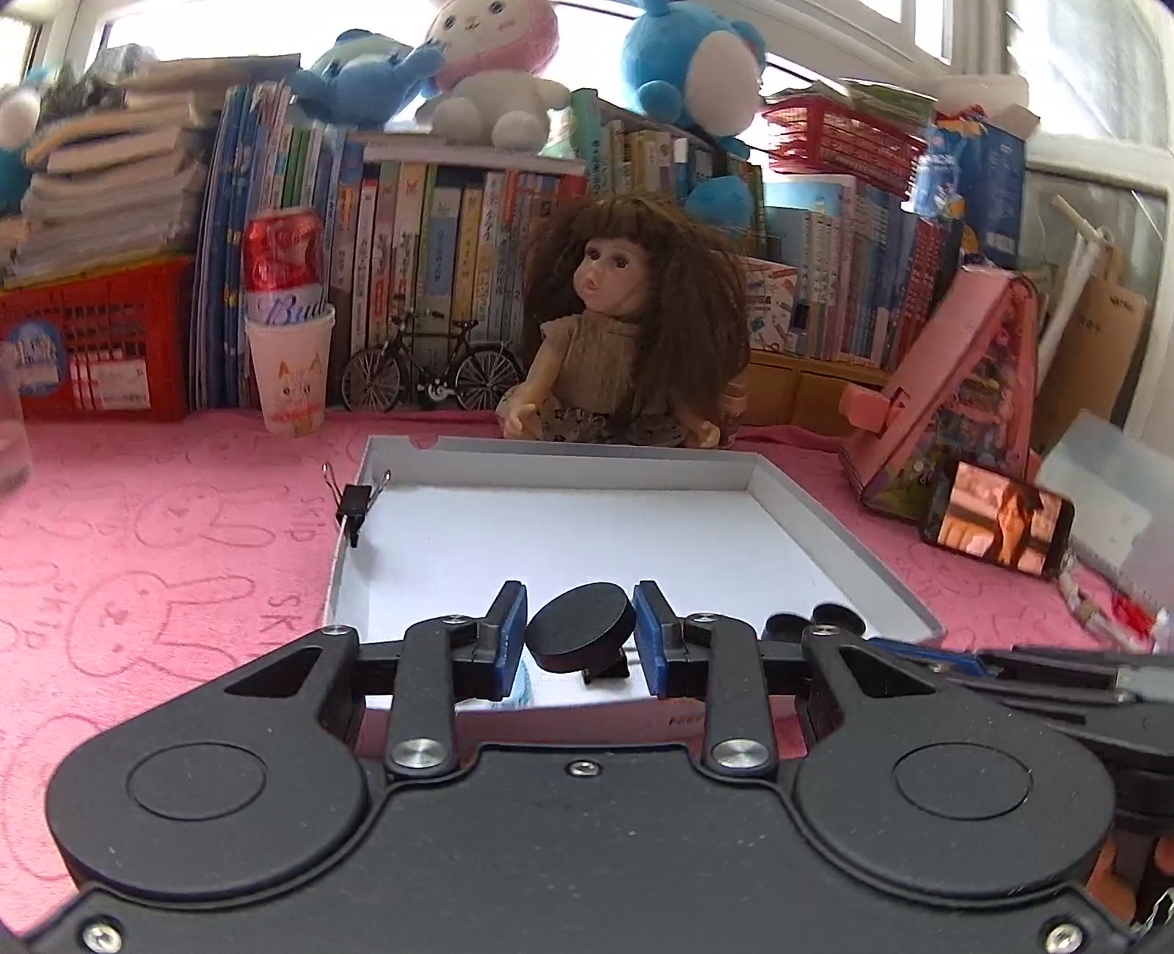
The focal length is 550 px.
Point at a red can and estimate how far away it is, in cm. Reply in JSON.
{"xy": [283, 243], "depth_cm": 33.8}
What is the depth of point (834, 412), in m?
0.59
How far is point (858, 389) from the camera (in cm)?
46.6
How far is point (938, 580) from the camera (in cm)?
35.5
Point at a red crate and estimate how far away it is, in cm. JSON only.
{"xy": [821, 133], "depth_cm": 52.2}
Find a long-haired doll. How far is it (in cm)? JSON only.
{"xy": [633, 336], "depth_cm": 43.1}
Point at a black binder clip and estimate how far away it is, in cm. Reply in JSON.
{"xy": [356, 498], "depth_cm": 27.1}
